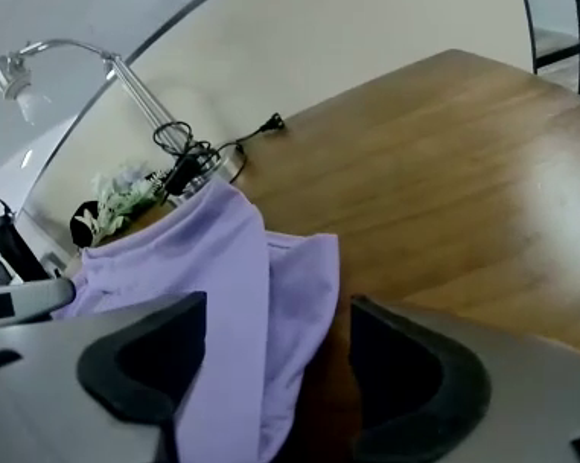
Find the depth of the point at column 111, row 83.
roughly 33.8cm
Is the point at column 133, row 191 less than 27cm out from the lens?
no
Is the point at column 262, row 133 at less than 66cm from the camera?
yes
